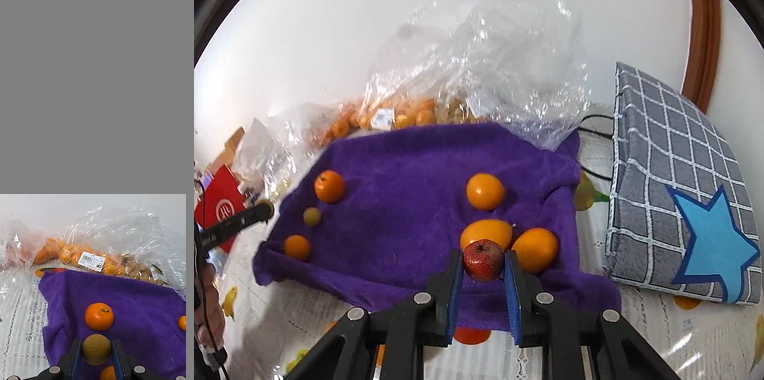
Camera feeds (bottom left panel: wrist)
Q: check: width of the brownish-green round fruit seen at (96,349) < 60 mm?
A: yep
